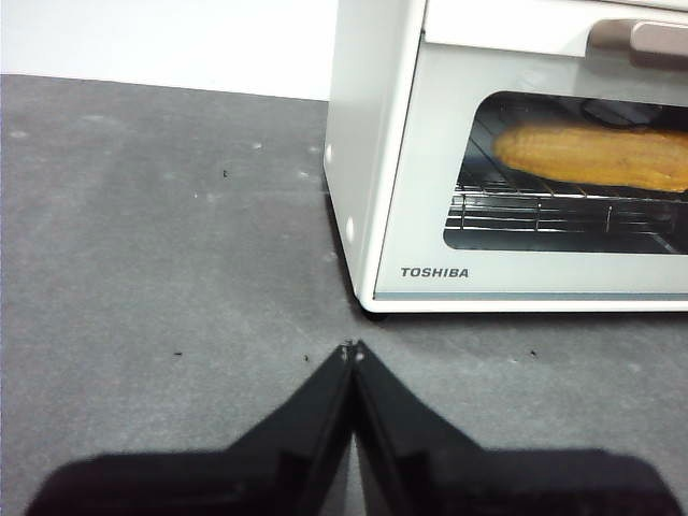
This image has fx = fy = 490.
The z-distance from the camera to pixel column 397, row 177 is 24 cm.
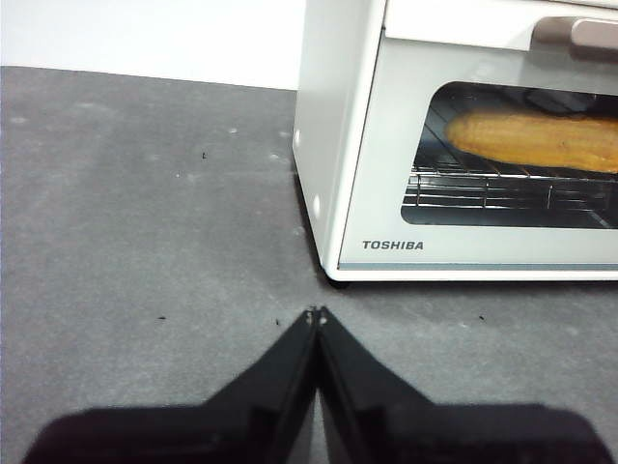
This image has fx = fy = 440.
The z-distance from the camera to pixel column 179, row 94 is 62 cm.
